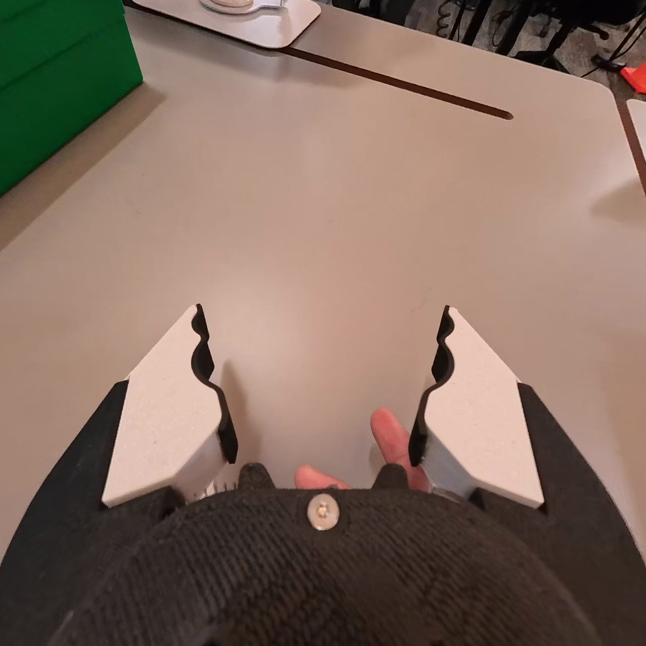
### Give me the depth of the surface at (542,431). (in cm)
6.8 cm

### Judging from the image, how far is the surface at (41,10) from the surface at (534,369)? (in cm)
44.2 cm

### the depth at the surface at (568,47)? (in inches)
85.8 in

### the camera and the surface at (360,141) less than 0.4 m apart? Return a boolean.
True

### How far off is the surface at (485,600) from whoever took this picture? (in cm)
4.0 cm

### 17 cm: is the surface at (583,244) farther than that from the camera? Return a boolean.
True

